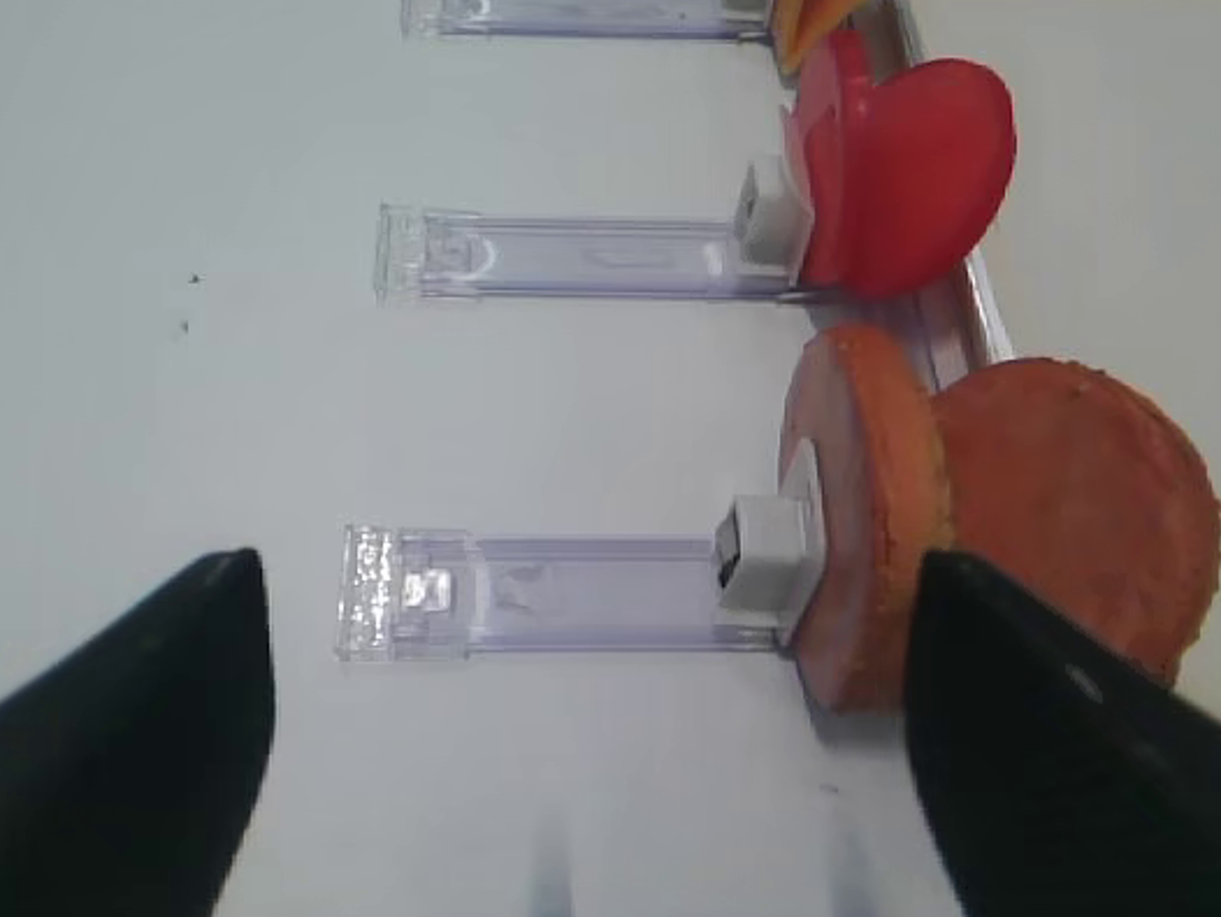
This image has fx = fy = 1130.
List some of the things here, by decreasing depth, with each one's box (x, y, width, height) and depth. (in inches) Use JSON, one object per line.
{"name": "clear plastic rail", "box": [374, 207, 422, 95], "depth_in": 15.8}
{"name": "white plastic block", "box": [734, 156, 81, 123], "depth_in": 14.8}
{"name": "red heart-shaped object", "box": [794, 30, 223, 267], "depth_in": 14.2}
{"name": "clear plastic rail", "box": [337, 525, 438, 137], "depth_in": 12.9}
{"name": "white plastic block", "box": [713, 443, 113, 202], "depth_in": 11.6}
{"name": "brown round disc", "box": [933, 360, 288, 323], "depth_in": 11.2}
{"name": "brown round disc", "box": [780, 325, 172, 385], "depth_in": 10.5}

